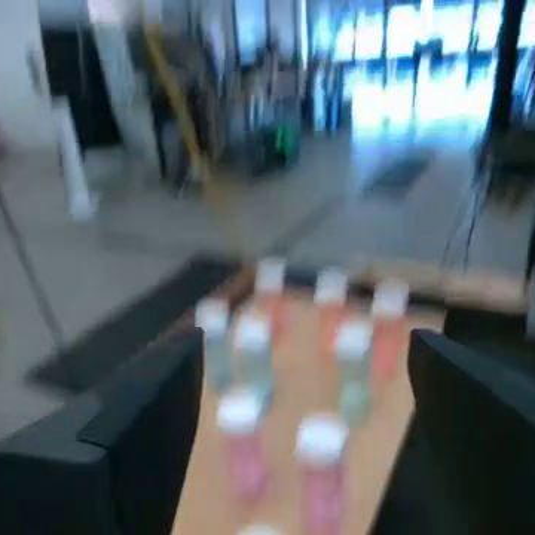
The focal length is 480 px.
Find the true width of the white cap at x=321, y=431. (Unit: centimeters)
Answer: approximately 2.6 centimeters
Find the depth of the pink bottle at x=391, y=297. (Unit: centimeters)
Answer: approximately 38.7 centimeters
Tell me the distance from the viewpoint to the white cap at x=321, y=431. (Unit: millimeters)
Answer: approximately 259 millimeters
